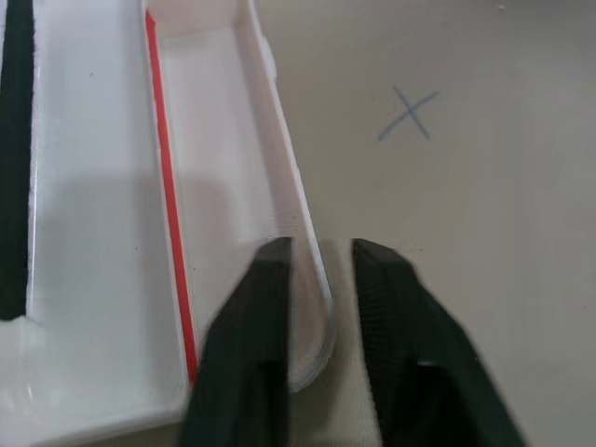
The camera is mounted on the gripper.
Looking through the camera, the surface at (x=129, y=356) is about 4.1 inches away.
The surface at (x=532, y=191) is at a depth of 4.8 inches.
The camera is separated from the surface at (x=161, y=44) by 5.6 inches.
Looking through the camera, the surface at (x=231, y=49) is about 5.6 inches away.
